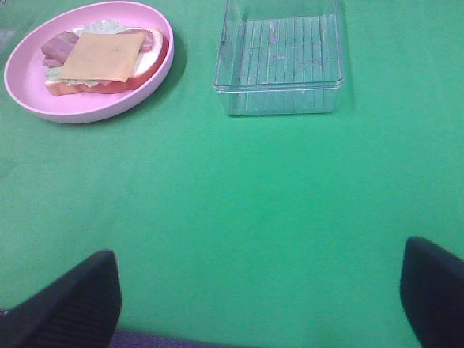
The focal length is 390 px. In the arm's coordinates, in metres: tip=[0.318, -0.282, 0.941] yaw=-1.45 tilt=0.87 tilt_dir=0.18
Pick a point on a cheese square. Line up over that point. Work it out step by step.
Cheese square: at (99, 56)
Where the gripper would land: (264, 342)
Gap right in the picture ≈ -0.193 m
Gap up in the picture ≈ 0.319 m
Picture right, in the arm's axes = (cos(yaw), sin(yaw)) = (cos(-1.45), sin(-1.45)) = (0.121, -0.993)
Picture up, in the arm's axes = (-sin(yaw), cos(yaw)) = (0.993, 0.121)
Move = gap right × picture right + gap up × picture up = -0.193 × (0.121, -0.993) + 0.319 × (0.993, 0.121) = (0.293, 0.230) m
New position = tip + move = (0.318, -0.282) + (0.293, 0.230) = (0.611, -0.052) m
Length of the move = √(0.293² + 0.230²) = 0.372 m
Lined up to begin with (within 0.02 m)? 0.372 ≥ 0.02, so no
